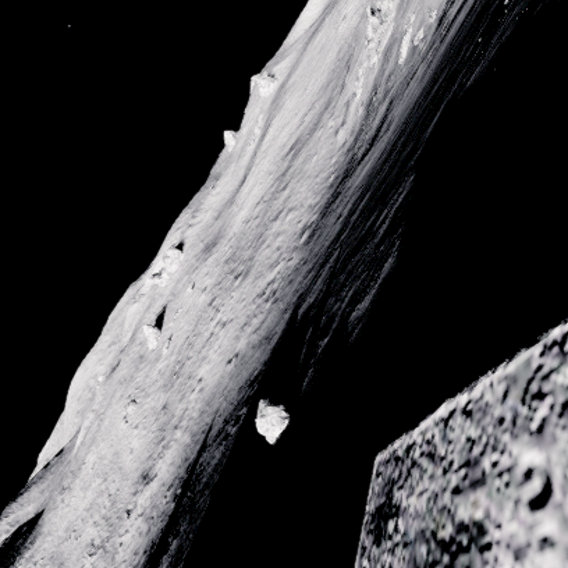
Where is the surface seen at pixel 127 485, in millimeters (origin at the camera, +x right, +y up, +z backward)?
(-14900, -19504, -44328)

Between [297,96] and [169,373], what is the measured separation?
33.0 m

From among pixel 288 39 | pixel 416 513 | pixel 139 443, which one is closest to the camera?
pixel 416 513

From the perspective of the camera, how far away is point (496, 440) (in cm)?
109

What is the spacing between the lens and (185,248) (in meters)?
69.3

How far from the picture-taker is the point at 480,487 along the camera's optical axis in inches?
42.6

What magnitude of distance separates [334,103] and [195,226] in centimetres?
4082

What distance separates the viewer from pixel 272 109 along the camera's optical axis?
61.1 m

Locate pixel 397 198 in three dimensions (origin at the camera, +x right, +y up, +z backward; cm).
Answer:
(215, 160, -823)

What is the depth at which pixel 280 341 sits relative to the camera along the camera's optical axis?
16.7 metres

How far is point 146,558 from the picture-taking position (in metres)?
21.9

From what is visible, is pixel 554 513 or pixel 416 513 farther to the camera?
pixel 416 513

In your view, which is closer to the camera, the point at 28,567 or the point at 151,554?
the point at 151,554

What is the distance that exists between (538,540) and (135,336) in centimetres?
7482

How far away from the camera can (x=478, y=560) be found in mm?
996

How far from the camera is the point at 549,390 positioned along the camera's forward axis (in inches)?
38.6

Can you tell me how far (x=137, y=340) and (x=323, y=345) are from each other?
66.2 meters

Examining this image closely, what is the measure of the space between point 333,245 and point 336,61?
106ft

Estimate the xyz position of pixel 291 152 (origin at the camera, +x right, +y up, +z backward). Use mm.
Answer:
(900, 12234, -42252)

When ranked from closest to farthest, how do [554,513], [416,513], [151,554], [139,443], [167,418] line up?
1. [554,513]
2. [416,513]
3. [151,554]
4. [167,418]
5. [139,443]

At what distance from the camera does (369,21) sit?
26998 millimetres

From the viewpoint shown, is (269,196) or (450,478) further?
(269,196)

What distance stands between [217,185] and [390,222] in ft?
229
